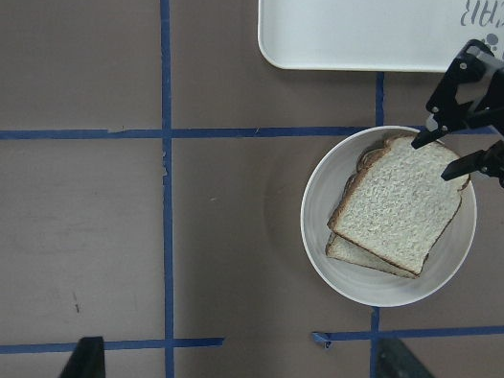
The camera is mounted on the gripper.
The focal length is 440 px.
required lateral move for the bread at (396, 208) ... right
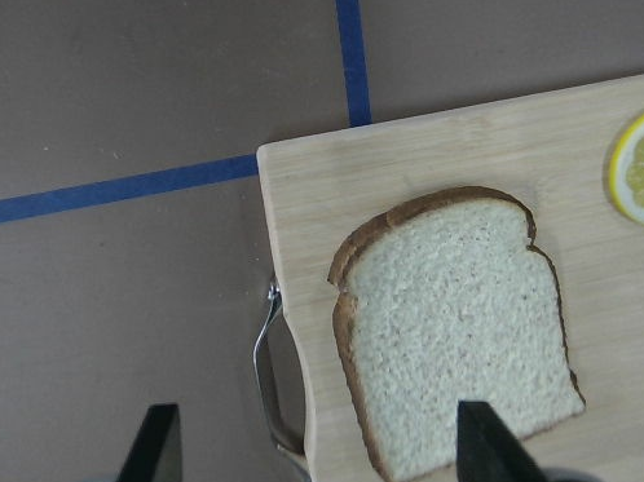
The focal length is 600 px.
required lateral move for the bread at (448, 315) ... right
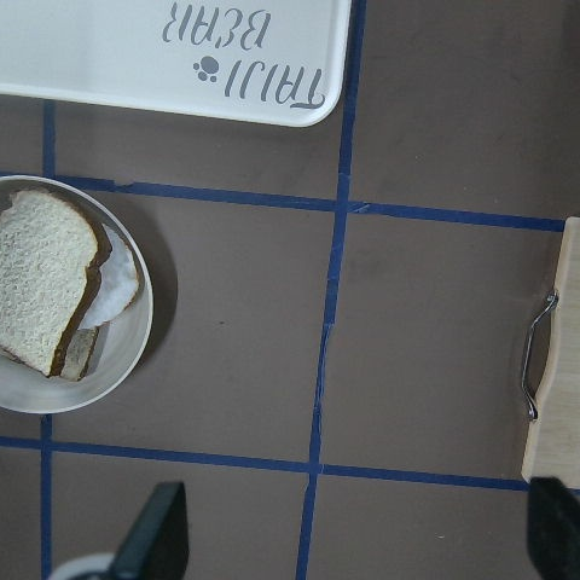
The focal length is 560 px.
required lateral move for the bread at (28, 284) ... left
